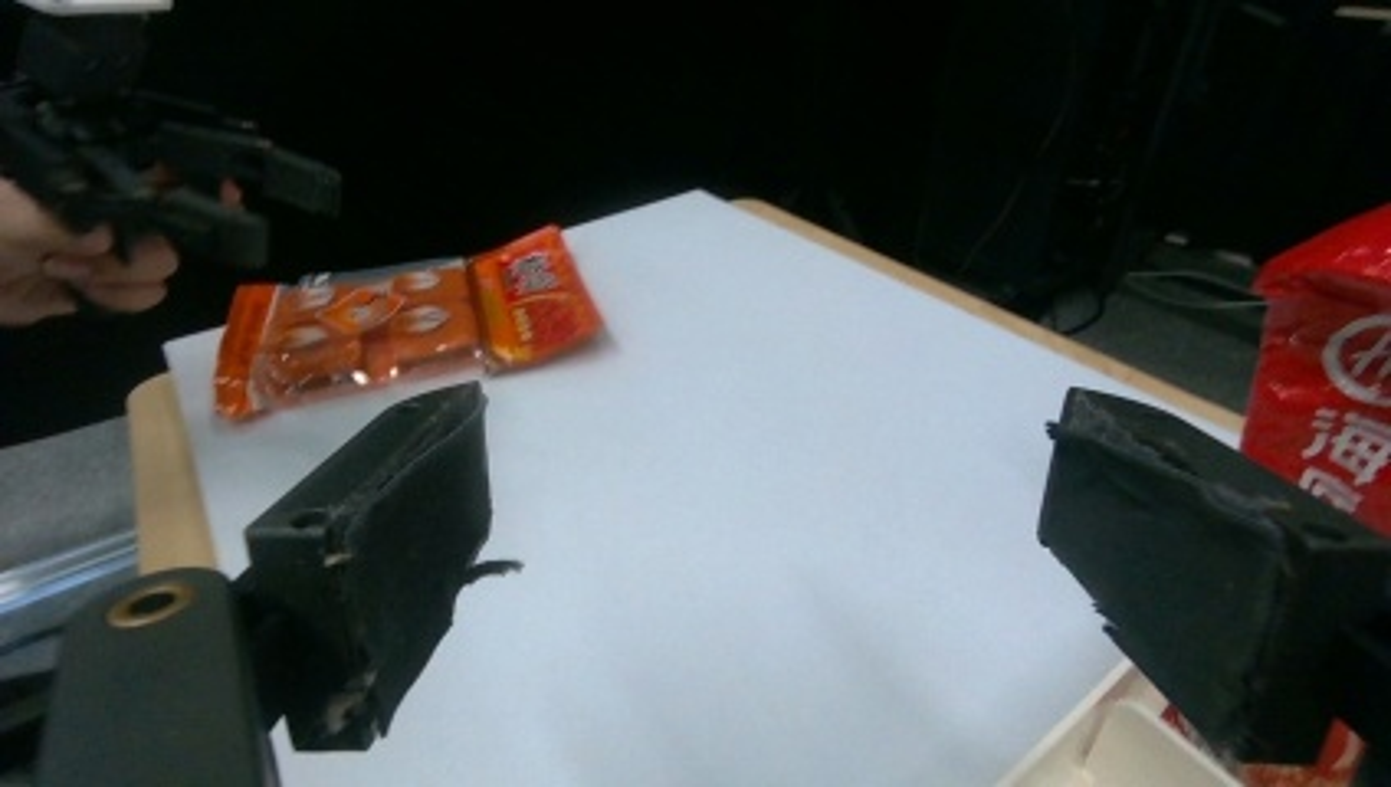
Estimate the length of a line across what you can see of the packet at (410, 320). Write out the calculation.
Real size ≈ 25.9 cm
Edges: (218, 357), (585, 287)
Apparent size = √((585 - 218)² + (357 - 287)²) = 374 px
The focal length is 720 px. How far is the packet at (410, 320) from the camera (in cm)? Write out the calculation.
Depth = focal length · real size / apparent size = 720 · 25.9 / 374 = 49.9 cm
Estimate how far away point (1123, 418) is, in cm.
8.3
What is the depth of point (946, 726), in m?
0.278
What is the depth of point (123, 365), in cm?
111.9
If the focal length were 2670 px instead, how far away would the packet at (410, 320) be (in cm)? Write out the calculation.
Depth = focal length · real size / apparent size = 2670 · 25.9 / 374 = 184.9 cm
